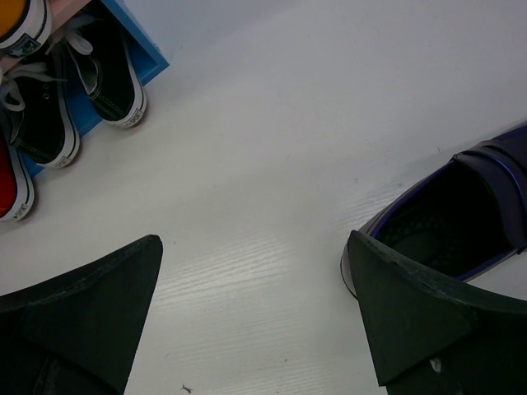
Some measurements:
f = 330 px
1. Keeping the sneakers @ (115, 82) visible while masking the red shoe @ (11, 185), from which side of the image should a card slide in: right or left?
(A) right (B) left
(B) left
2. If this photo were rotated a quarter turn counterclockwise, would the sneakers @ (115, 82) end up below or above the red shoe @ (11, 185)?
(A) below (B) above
(B) above
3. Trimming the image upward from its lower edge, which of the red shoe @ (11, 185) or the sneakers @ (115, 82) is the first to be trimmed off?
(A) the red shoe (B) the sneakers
(A) the red shoe
